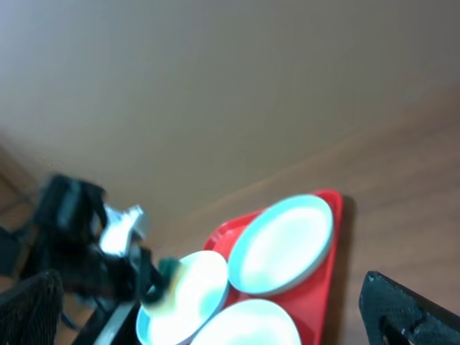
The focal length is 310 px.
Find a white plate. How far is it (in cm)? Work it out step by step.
Location: (282, 247)
Edge pixels: (239, 289), (326, 203)
Apparent span = sqrt((326 - 239)**2 + (289 - 203)**2) = 122 px
True span ~ 17.8 cm
Depth = focal length * true span / apparent span = 310 * 17.8 / 122 = 45.2 cm
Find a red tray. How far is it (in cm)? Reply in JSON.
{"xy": [303, 301], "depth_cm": 36.6}
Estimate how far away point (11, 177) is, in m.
1.077
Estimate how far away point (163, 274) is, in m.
0.465
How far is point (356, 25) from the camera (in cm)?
48.3
